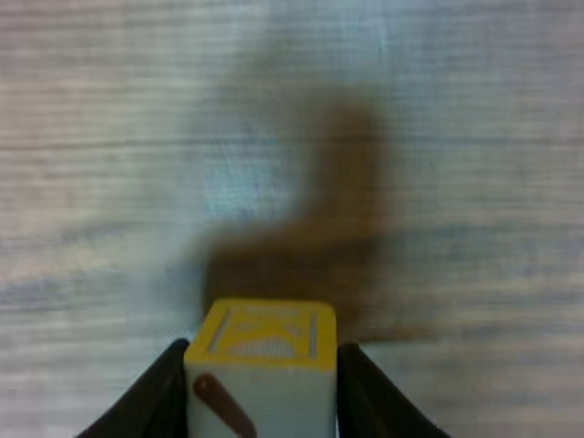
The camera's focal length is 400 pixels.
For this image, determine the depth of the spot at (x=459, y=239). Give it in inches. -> Approx. 3.9in.
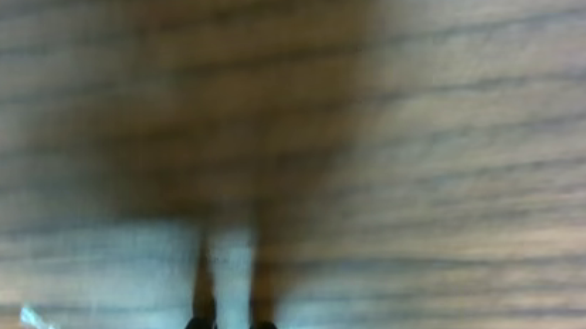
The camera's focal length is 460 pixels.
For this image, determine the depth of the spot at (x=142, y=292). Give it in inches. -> Approx. 3.6in.
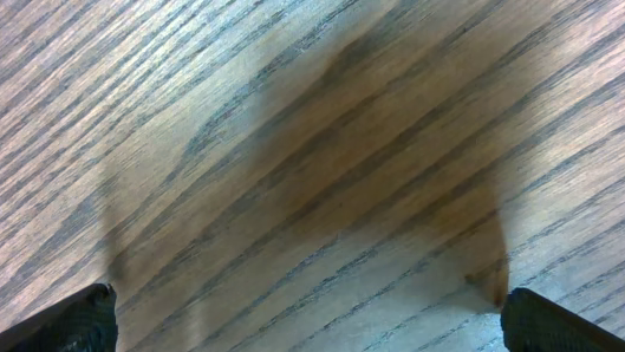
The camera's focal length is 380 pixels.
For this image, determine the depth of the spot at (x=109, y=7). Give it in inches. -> Approx. 3.4in.
